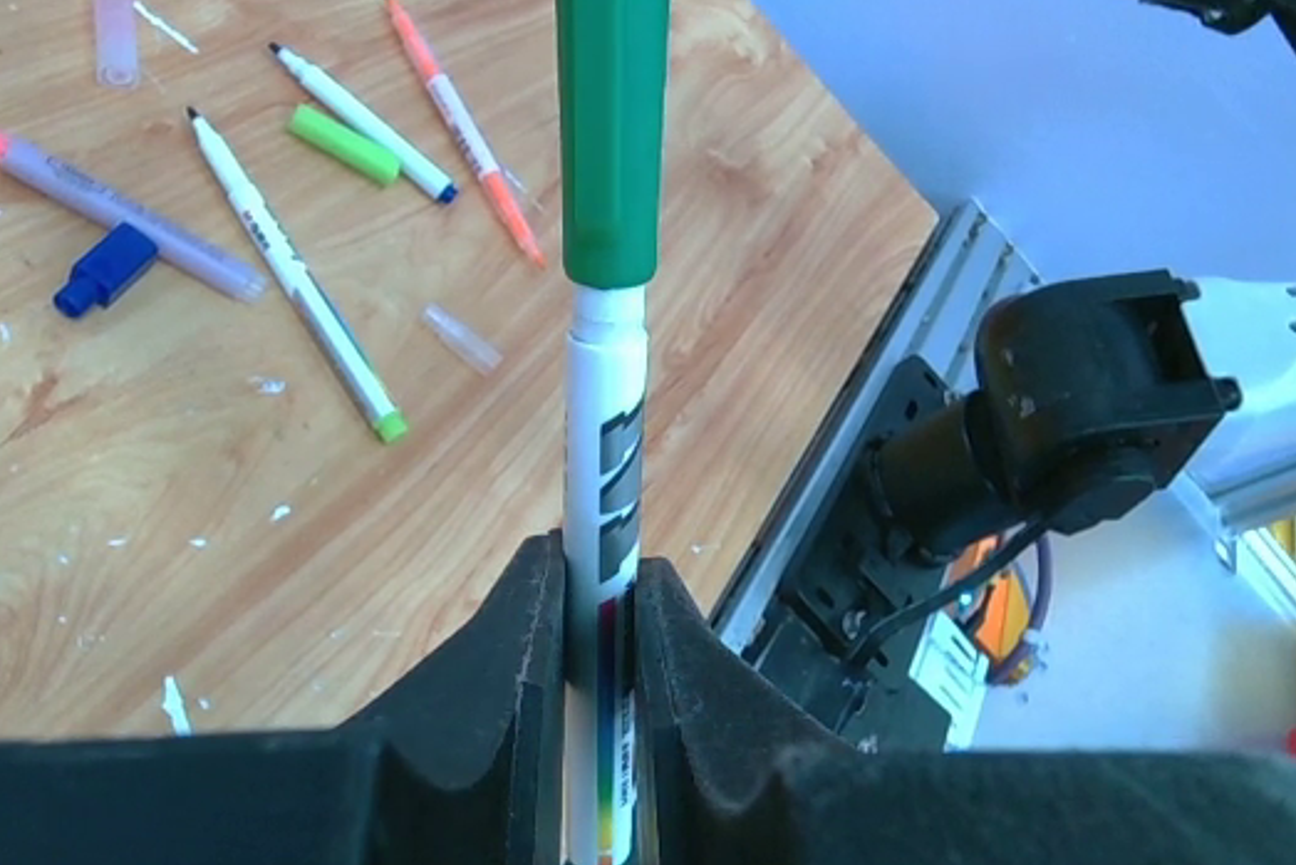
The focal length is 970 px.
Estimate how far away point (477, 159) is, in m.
0.40
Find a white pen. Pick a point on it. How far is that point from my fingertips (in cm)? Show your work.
Where the fingertips would meet: pixel (602, 570), depth ≈ 14.9 cm
White pen: pixel (434, 182), depth ≈ 37.6 cm
Ahead = object depth - fingertip depth = 37.6 - 14.9 = 22.7 cm
Right of the fingertips ≈ -6.6 cm
Down from the fingertips ≈ -12.3 cm
Straight-line distance = √(ahead² + right² + down²) = √(22.7² + (-6.6)² + (-12.3)²) = 26.6 cm
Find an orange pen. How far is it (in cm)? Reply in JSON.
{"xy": [434, 80], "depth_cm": 40.1}
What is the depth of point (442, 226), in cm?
37.9
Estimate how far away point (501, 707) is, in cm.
8.7
